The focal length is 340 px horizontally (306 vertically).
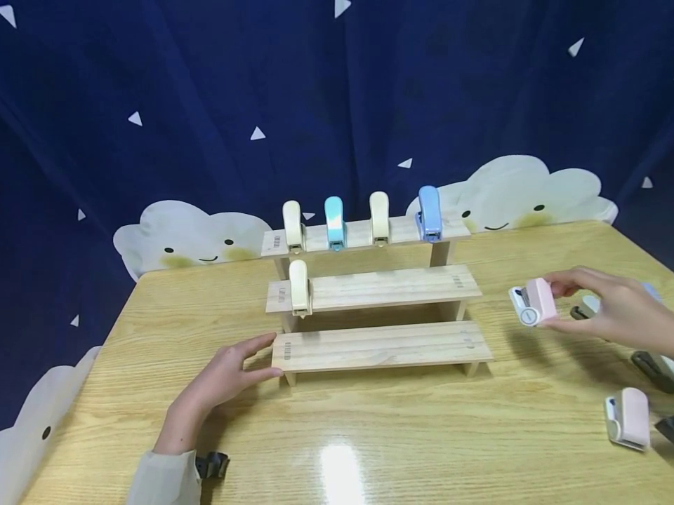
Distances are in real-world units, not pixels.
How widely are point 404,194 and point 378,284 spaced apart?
0.237 metres

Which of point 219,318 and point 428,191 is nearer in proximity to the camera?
point 428,191

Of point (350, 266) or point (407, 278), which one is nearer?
point (407, 278)

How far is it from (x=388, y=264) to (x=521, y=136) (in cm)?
32.4

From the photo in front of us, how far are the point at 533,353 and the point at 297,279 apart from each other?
1.167ft

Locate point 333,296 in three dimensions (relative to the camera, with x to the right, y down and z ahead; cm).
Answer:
(-0.6, 7.1, 48.2)

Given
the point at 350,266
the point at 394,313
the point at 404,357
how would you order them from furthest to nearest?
the point at 350,266 → the point at 394,313 → the point at 404,357

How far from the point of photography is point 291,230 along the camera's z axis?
1.522 feet

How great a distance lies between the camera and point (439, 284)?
1.595 feet

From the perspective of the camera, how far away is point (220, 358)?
16.68 inches

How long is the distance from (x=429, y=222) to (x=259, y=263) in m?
0.405

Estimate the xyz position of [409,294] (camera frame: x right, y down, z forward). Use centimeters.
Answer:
(9.8, 6.4, 47.7)

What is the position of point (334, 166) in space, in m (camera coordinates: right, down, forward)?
(-0.005, -0.162, 0.570)

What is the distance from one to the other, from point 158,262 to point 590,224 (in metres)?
0.905

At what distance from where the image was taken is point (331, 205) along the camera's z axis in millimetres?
477

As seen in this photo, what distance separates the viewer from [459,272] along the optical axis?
0.503m

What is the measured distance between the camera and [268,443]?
1.407 feet

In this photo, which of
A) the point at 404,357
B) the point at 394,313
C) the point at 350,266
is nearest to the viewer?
the point at 404,357

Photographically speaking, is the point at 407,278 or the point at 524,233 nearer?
the point at 407,278

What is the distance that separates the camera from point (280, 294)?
496mm

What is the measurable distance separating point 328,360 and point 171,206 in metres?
0.410

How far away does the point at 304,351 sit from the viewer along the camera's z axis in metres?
0.480

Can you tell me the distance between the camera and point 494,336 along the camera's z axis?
538mm
